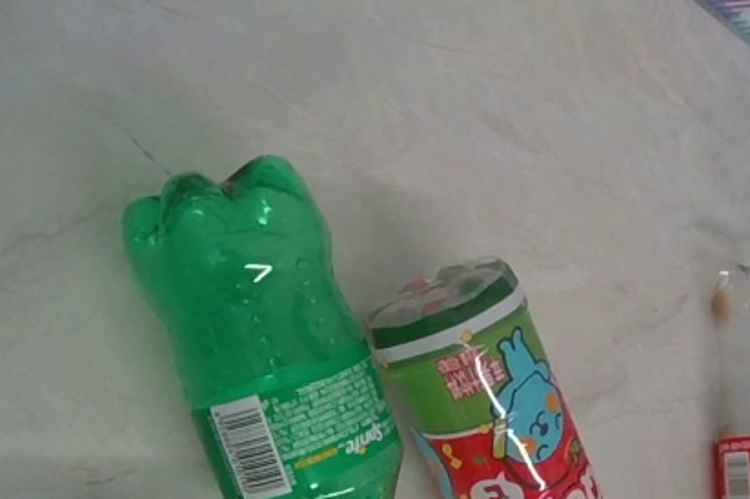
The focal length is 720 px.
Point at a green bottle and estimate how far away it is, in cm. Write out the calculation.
Location: (261, 365)
Edge pixels: (201, 439), (376, 370)
Span in pixels = sqrt((376 - 201)**2 + (439 - 370)**2) = 188 px
Physical span ~ 5.7 cm
Depth = focal length * physical span / span in pixels = 720 * 5.7 / 188 = 21.8 cm
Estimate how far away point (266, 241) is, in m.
0.211
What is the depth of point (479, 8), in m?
0.382
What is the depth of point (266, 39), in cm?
29.1
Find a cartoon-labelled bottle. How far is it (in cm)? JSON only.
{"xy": [506, 456], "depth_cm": 26.3}
